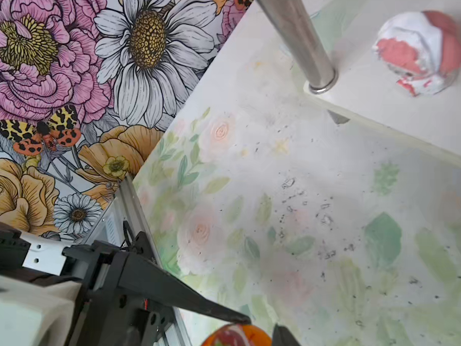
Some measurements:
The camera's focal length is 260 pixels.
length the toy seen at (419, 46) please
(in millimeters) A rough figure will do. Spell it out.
Sixty-five millimetres.
